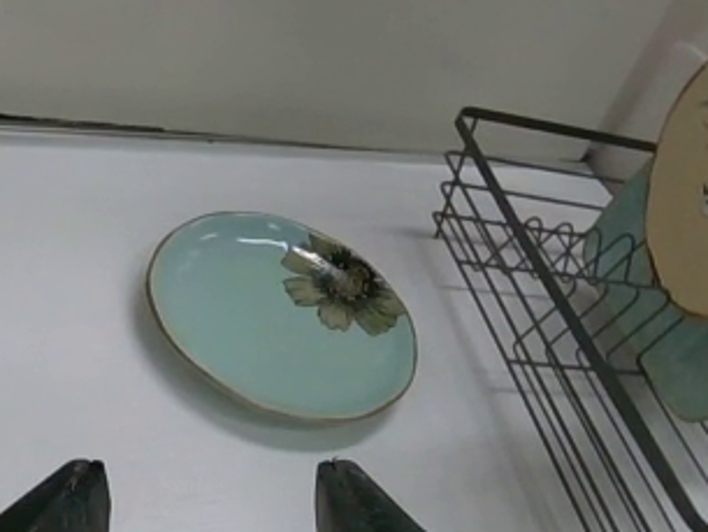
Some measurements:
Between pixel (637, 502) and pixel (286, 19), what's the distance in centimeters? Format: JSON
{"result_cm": 47.1}
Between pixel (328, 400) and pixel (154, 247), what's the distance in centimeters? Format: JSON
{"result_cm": 17.3}
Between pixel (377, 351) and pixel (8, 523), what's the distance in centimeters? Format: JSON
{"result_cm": 55.4}
